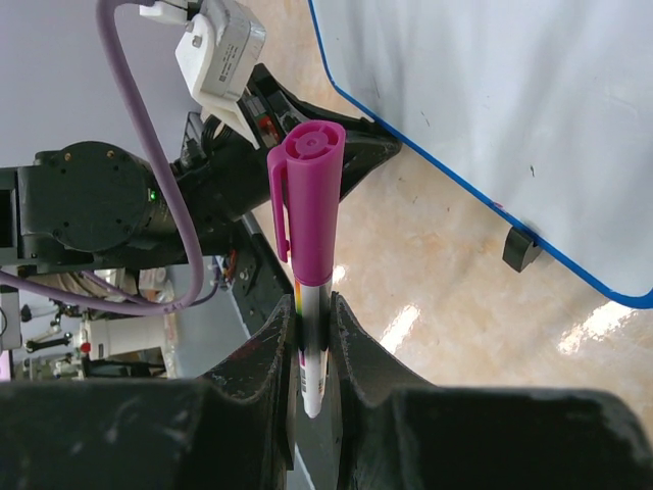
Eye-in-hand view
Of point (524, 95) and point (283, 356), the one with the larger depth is point (524, 95).
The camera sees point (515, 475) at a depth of 0.030 metres.
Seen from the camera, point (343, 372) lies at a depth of 0.088 metres.
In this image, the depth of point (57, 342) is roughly 2.708 metres.
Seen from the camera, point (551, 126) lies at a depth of 0.177 metres.
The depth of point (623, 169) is 0.158 metres.
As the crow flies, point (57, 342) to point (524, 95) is 3.260 metres.
